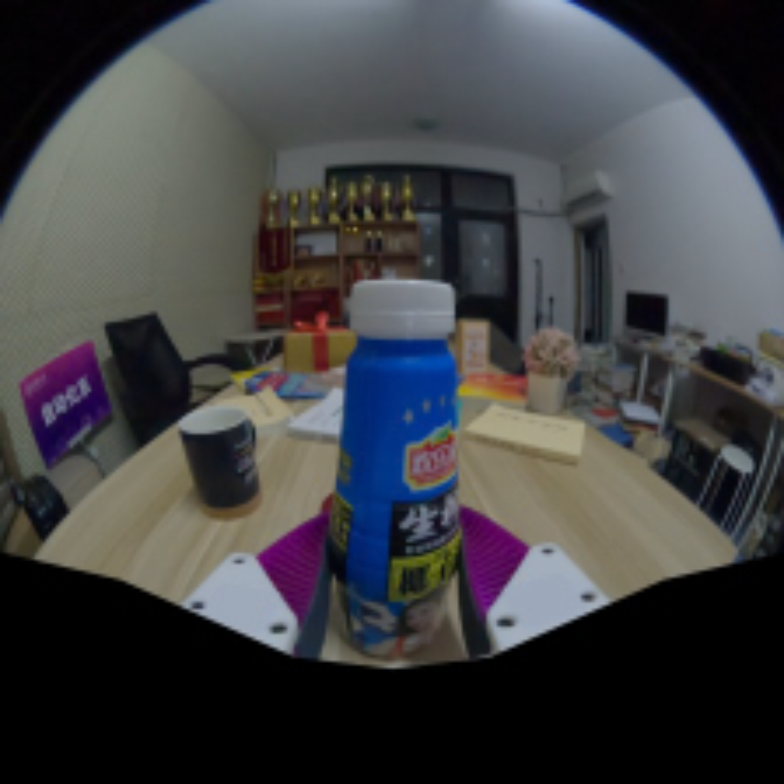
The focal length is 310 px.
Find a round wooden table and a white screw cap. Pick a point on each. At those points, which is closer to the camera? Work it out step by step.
Round wooden table: at (211, 526), depth ~ 24.8 cm
White screw cap: at (400, 309), depth ~ 8.9 cm
Compare the depths: 8.9 < 24.8
Closer: white screw cap
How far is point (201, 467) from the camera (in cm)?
24.7
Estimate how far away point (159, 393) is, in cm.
120.0
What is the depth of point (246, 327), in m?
2.98
